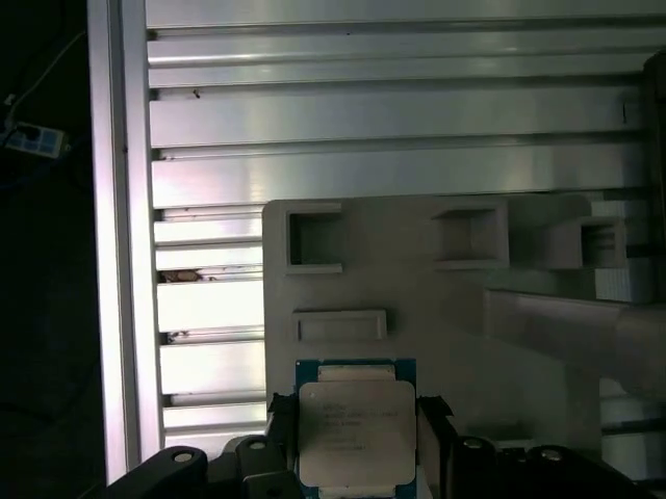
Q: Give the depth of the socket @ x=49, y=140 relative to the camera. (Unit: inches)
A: I'd say 41.0 in.
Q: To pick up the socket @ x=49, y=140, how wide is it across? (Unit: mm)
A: My estimate is 72 mm.
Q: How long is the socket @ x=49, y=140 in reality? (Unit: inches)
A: Estimated 5.3 in.
